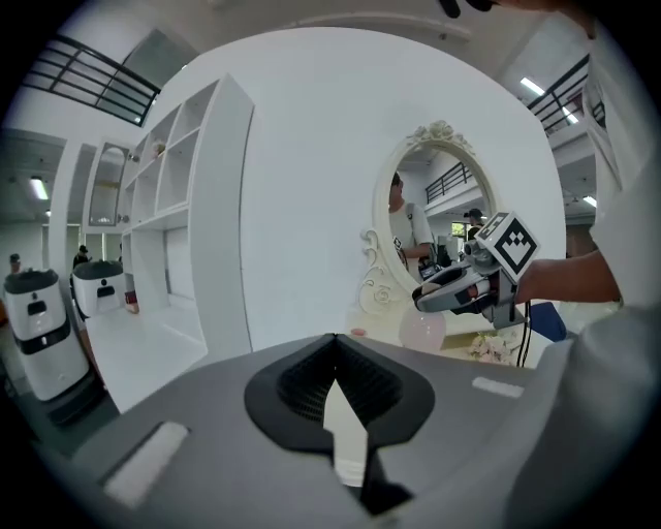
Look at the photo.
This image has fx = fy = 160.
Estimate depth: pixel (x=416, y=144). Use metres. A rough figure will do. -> Roughly 0.45 metres from the viewpoint.
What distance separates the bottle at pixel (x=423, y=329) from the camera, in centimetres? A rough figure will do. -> It's roughly 20 centimetres from the lens.
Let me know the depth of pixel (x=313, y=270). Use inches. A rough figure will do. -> Looks like 23 inches.
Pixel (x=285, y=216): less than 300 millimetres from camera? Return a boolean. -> false
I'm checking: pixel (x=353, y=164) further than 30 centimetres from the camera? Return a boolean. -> true
